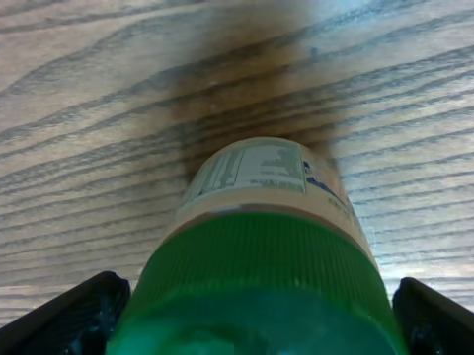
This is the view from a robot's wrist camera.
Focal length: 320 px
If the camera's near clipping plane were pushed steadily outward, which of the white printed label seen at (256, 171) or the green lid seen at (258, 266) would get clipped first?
the green lid
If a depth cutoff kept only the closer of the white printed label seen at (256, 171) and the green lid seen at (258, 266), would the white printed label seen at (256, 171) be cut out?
yes
